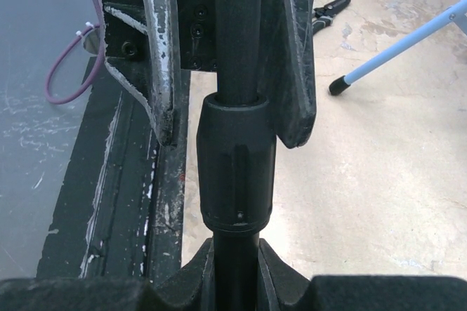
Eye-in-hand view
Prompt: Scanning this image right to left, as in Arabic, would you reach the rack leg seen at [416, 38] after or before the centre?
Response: before

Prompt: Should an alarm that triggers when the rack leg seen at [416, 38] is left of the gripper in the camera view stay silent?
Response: yes

